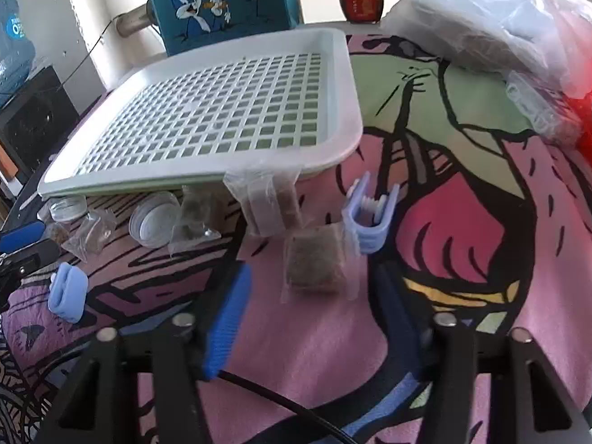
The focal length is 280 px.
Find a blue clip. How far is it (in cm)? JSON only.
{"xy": [371, 238], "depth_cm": 12.9}
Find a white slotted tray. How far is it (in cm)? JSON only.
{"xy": [273, 100], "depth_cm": 23.6}
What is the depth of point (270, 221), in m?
0.132
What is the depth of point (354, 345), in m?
0.106
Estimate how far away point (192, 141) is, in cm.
20.7
